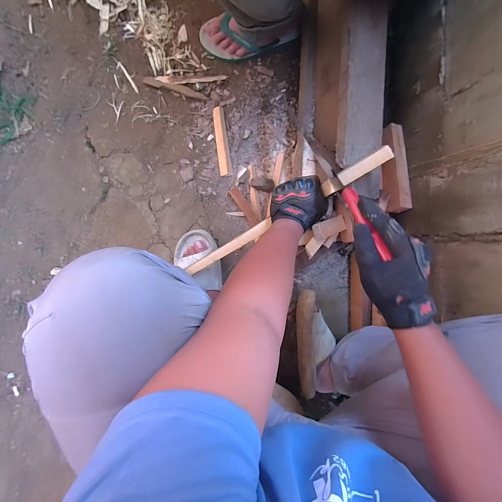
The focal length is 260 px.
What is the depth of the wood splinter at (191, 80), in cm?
68.9
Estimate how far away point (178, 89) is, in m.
0.677
